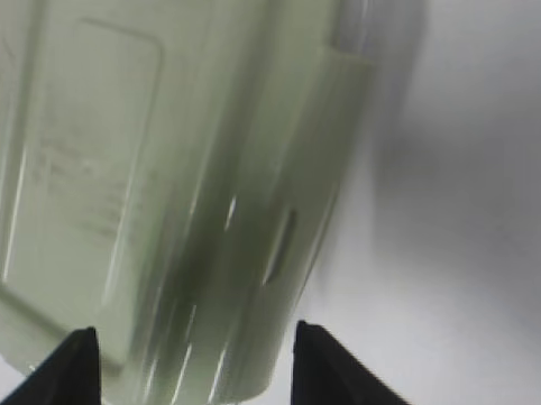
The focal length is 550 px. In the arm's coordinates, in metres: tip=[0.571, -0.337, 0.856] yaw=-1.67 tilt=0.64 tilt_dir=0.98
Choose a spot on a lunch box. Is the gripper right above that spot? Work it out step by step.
Lunch box: at (152, 191)
Spot straight below the gripper: (237, 340)
Gap right in the image ≈ -0.020 m
Gap up in the image ≈ 0.037 m
Image right, in the arm's axes = (cos(yaw), sin(yaw)) = (cos(-1.67), sin(-1.67)) = (-0.099, -0.995)
Image up, in the arm's axes = (-sin(yaw), cos(yaw)) = (0.995, -0.099)
Move = gap right × image right + gap up × image up = -0.020 × (-0.099, -0.995) + 0.037 × (0.995, -0.099) = (0.039, 0.016) m
Goal = tip + move = (0.571, -0.337) + (0.039, 0.016) = (0.610, -0.321) m
Distance to move = √(0.039² + 0.016²) = 0.042 m
Lined up (within 0.02 m)? 0.042 ≥ 0.02, so no
